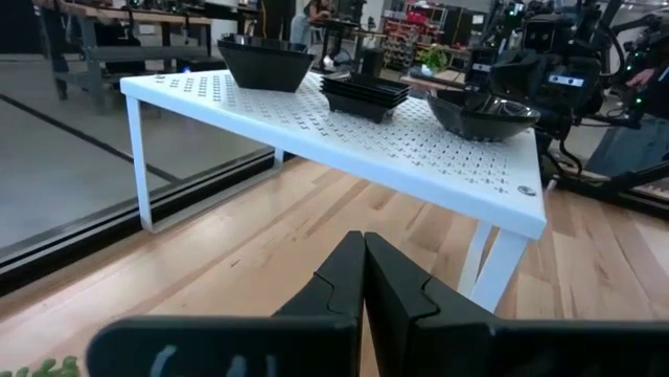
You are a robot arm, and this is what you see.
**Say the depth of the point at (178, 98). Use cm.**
25.0

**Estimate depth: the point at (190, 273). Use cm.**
30.2

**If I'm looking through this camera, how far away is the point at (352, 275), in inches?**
2.9

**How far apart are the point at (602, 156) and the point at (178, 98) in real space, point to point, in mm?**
2048

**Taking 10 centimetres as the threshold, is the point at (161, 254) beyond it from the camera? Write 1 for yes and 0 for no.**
1

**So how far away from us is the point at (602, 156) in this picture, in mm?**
1687

